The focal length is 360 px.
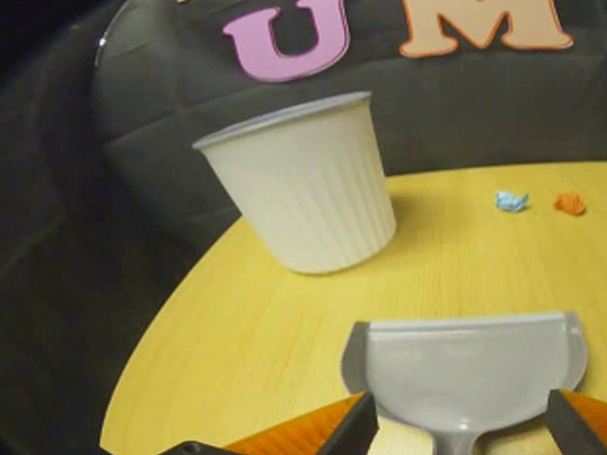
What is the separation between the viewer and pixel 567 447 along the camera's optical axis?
73 mm

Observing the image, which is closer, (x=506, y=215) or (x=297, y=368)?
(x=297, y=368)

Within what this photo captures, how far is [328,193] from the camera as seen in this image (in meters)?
0.339

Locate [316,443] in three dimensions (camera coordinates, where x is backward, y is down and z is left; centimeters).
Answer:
(-9.6, 7.7, 0.3)

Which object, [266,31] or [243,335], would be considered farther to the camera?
[266,31]

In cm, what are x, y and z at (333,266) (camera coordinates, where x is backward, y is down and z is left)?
(-38.4, 4.8, -3.3)

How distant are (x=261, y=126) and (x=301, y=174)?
0.064m

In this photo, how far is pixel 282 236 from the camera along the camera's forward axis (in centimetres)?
37.3

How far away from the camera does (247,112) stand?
593 millimetres

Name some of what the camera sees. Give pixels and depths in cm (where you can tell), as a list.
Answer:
- blue scrap [509,201]: 38.8 cm
- white ribbed garbage bin [308,182]: 32.9 cm
- grey dustpan [467,377]

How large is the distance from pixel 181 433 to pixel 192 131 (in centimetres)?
56.4

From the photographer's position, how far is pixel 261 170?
1.052 ft

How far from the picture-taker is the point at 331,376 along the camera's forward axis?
25.3 centimetres

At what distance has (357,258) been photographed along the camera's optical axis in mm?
384

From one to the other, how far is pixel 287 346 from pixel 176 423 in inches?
5.54

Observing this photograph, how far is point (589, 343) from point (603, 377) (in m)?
0.036

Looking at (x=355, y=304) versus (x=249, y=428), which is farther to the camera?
(x=355, y=304)

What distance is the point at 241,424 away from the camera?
9.38 inches
